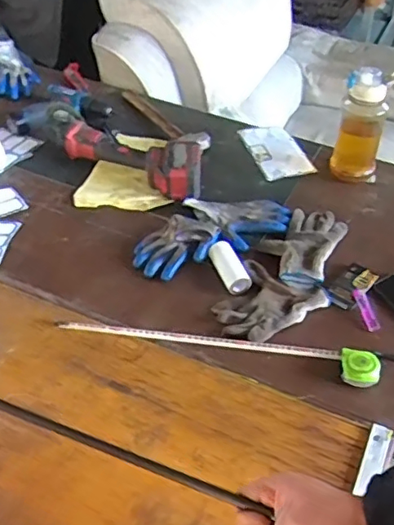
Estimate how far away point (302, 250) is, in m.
1.052
